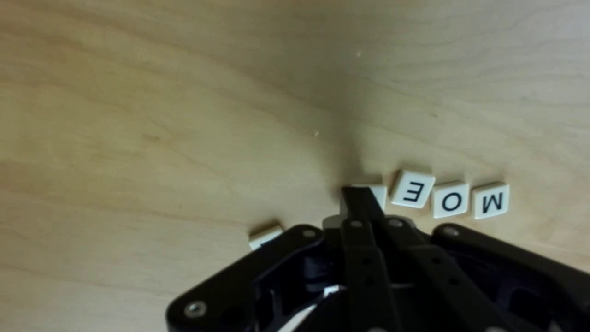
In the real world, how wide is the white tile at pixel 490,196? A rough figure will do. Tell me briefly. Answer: It's about 2 cm across.
